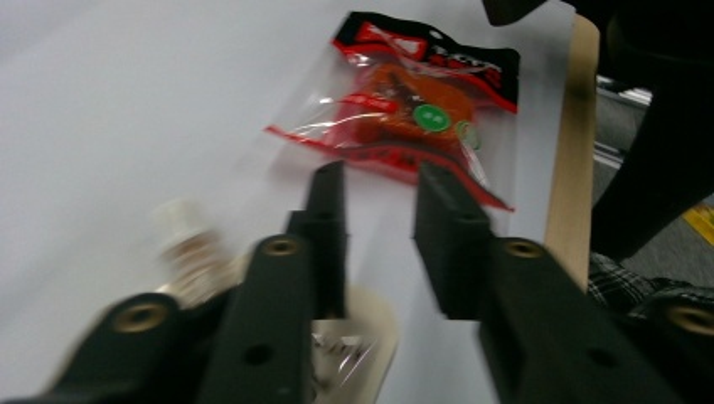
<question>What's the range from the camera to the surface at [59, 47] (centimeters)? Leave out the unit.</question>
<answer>19.8</answer>
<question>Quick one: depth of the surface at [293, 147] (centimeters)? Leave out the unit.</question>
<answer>18.2</answer>
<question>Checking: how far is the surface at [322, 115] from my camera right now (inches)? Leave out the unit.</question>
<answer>7.8</answer>
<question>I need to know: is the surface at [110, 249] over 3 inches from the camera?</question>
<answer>Yep.</answer>
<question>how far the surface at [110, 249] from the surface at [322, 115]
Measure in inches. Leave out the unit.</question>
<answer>4.6</answer>
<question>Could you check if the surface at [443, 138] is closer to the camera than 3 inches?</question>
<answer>Nope.</answer>
